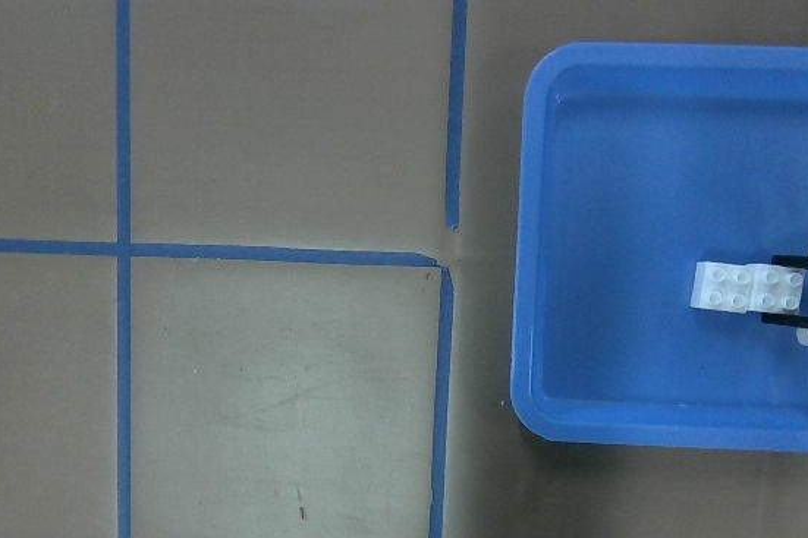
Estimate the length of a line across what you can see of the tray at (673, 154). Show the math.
Real span ~ 25.9 cm
Edges: (697, 445), (706, 45)
Span in pixels = sqrt((706 - 697)**2 + (445 - 45)**2) = 400 px
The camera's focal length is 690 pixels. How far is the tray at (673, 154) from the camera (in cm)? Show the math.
Distance from the camera = focal length * real span / span in pixels = 690 * 25.9 / 400 = 44.7 cm
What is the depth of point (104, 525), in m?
0.53
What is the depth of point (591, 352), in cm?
49.2
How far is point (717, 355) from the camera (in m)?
0.49
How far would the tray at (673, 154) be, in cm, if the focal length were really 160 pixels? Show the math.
Distance from the camera = focal length * real span / span in pixels = 160 * 25.9 / 400 = 10.4 cm
